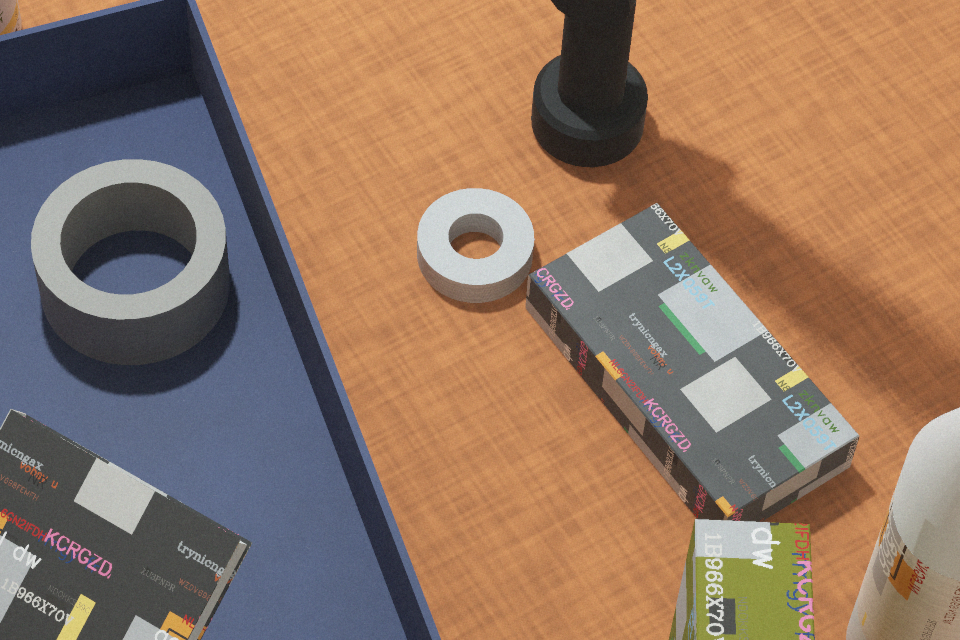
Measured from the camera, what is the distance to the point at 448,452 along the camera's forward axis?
1442 millimetres

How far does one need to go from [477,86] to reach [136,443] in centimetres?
31.8

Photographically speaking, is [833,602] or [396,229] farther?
[396,229]

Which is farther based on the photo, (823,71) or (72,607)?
(823,71)

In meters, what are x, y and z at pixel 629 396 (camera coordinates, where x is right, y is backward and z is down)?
(0.082, -1.423, 0.042)

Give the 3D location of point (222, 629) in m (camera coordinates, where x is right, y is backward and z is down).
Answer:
(-0.137, -1.376, 0.164)

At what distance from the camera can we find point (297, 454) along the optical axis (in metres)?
1.435

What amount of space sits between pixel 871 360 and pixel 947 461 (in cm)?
28.5

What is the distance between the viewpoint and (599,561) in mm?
1408

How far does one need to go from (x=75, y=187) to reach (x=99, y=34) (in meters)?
0.105

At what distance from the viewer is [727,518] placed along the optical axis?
4.549 ft

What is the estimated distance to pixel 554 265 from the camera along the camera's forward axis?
57.79 inches

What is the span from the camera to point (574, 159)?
1.541 m

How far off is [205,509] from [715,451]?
27.9 centimetres

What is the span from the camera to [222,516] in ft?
4.633

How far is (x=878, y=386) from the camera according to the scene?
1.474 m

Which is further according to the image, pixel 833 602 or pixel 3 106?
pixel 3 106
